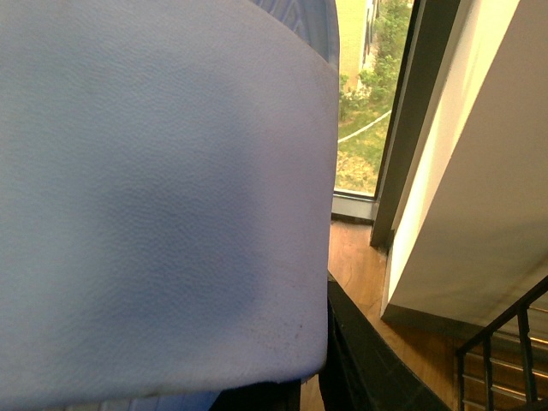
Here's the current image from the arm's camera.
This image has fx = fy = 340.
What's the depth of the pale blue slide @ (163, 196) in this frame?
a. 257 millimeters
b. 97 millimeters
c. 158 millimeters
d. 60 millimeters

d.

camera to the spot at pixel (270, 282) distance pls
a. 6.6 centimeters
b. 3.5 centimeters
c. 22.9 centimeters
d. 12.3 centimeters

a.

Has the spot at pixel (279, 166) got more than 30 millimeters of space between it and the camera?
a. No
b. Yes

b.

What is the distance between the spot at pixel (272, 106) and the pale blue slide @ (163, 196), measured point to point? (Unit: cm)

2.8 centimeters.

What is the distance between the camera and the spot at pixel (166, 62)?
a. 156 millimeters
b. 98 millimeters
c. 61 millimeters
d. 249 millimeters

c.

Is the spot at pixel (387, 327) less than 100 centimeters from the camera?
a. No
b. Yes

b.

